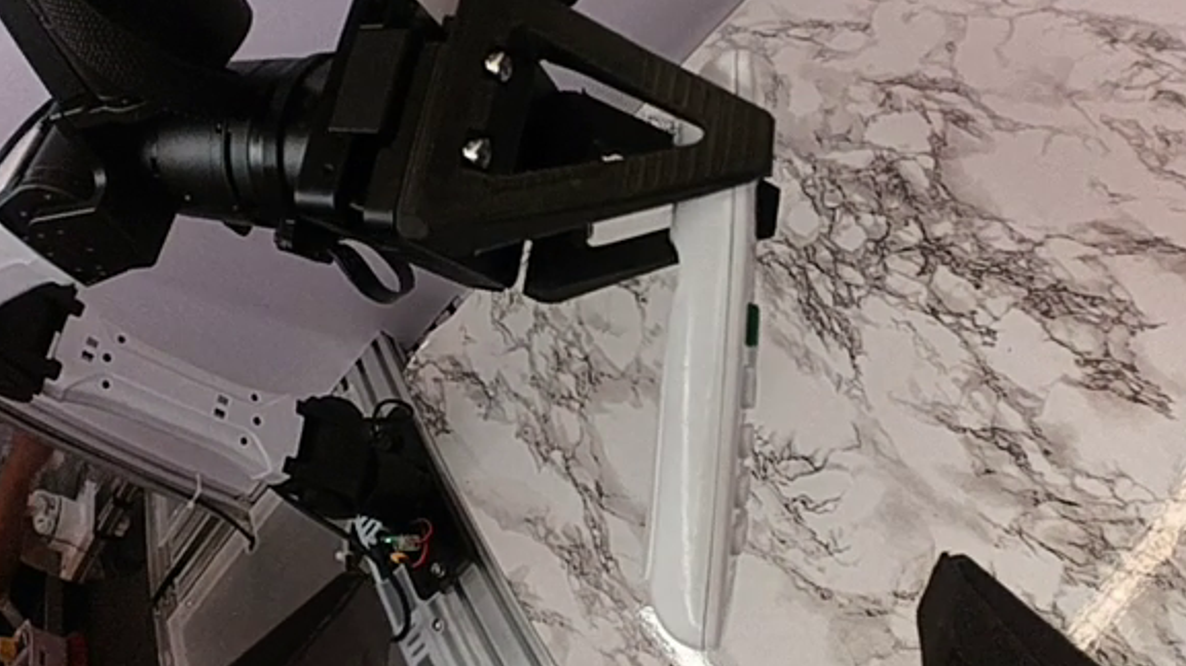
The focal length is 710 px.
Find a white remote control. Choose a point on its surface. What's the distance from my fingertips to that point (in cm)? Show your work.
Where the fingertips would meet: pixel (655, 608), depth: about 9.4 cm
White remote control: pixel (708, 391), depth: about 14.8 cm
Forward = object depth - fingertip depth = 14.8 - 9.4 = 5.4 cm
Right of the fingertips: about 1.2 cm
Down from the fingertips: about -2.2 cm
Distance = sqrt(forward^2 + right^2 + down^2) = sqrt(5.4^2 + 1.2^2 + (-2.2)^2) = 6.0 cm
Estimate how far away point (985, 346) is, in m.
0.40
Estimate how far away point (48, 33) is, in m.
0.14
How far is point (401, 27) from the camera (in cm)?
15.7
